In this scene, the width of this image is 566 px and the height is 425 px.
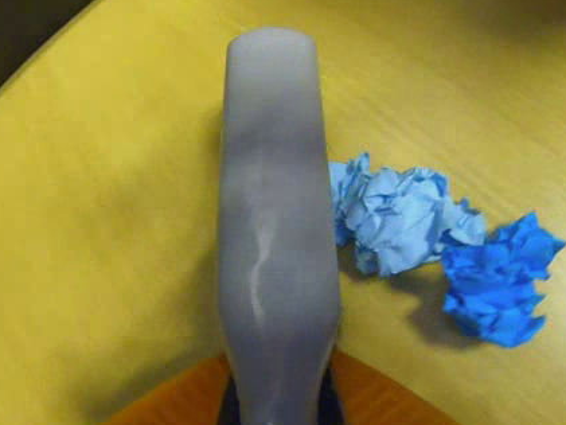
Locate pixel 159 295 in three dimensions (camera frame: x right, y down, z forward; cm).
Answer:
(-5.8, 4.5, 19.4)

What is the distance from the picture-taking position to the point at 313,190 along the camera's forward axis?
5.10 inches

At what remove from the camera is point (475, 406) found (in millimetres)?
140

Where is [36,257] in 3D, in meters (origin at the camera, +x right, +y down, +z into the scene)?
(-0.144, 0.034, 0.224)

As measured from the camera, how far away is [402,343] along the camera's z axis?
15.7 cm

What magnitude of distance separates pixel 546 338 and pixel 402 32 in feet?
0.580

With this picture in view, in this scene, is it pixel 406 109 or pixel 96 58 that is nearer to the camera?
pixel 406 109

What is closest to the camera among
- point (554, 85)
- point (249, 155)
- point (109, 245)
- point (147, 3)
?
point (249, 155)

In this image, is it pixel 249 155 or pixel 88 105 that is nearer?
pixel 249 155

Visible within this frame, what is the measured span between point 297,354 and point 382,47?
0.554 ft

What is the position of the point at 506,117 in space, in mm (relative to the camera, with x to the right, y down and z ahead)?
(100, -45, 170)

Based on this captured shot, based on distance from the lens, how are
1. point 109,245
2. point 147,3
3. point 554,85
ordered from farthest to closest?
1. point 147,3
2. point 109,245
3. point 554,85

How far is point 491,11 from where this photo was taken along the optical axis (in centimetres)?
18.5

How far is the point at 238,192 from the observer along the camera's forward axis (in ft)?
0.418

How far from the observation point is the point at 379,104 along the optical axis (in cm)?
19.0

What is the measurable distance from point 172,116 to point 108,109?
0.052 meters

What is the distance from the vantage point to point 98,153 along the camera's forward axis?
0.761 ft

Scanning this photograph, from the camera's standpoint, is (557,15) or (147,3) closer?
(557,15)

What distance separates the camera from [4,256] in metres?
0.234

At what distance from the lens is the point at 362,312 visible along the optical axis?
0.165 meters

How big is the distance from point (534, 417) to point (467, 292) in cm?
7.3

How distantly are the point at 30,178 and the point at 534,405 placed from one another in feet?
1.005

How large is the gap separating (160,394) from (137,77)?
208 mm
